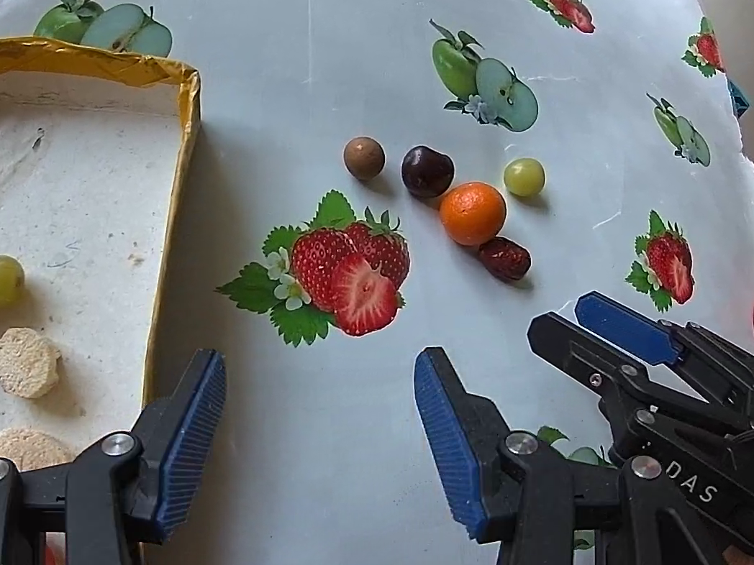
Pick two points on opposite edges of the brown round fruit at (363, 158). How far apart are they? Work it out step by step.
True span ≈ 2.3 cm
Opposite edges: (354, 138), (373, 177)
Span in the image = √((373 - 354)² + (177 - 138)²) = 43 px
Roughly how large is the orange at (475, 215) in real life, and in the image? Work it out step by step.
True span ≈ 3.2 cm
Opposite edges: (458, 185), (488, 239)
Span in the image = √((488 - 458)² + (239 - 185)²) = 62 px
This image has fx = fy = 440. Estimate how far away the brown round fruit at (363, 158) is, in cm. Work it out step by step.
Depth = focal length · true span / span in the image = 440 · 2.3 / 43 = 23.5 cm
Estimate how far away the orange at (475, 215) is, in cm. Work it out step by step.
Depth = focal length · true span / span in the image = 440 · 3.2 / 62 = 22.7 cm
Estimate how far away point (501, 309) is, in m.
0.226
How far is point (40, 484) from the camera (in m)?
0.066
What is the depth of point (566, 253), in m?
0.248
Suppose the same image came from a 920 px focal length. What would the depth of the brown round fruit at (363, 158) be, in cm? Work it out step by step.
Depth = focal length · true span / span in the image = 920 · 2.3 / 43 = 49.2 cm
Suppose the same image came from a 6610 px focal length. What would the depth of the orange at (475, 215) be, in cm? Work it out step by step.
Depth = focal length · true span / span in the image = 6610 · 3.2 / 62 = 341.2 cm
